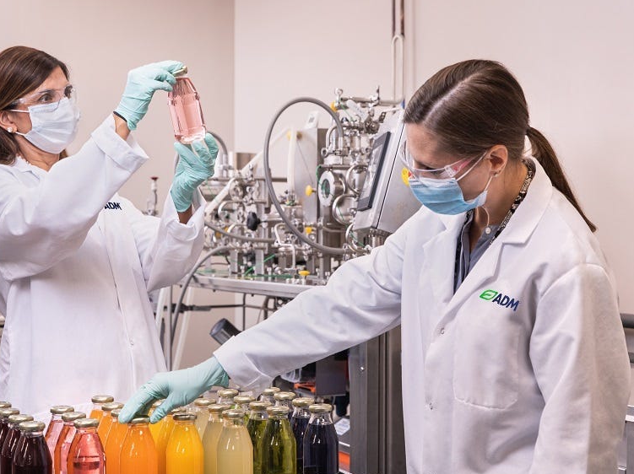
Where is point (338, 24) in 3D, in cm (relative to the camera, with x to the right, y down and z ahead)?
(10, -94, 370)

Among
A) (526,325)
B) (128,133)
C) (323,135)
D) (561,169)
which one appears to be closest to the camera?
(526,325)

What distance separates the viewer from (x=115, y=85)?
419 cm

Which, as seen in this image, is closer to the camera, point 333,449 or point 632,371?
point 333,449

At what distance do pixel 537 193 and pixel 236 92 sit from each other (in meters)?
3.43

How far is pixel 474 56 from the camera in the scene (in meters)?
2.95

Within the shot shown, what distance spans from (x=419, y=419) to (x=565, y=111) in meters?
1.47

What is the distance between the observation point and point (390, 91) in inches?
133

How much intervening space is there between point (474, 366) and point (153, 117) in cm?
332

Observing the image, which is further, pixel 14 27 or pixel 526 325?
pixel 14 27

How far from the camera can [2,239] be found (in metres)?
1.78

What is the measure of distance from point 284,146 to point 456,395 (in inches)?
112

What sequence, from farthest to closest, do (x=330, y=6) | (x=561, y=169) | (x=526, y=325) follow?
(x=330, y=6) > (x=561, y=169) > (x=526, y=325)

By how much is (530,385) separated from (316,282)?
4.06ft

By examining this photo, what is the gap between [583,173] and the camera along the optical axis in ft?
8.22

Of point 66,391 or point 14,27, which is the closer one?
point 66,391

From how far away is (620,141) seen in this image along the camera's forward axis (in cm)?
240

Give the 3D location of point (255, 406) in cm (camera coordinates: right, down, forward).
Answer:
(-10, 28, 138)

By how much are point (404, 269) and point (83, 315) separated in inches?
30.9

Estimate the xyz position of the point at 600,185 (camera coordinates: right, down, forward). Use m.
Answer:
(0.83, -0.15, 2.45)

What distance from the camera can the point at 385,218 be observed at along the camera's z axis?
2.07 metres

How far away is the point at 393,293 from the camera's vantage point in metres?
1.52

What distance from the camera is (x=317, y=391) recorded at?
7.56 feet
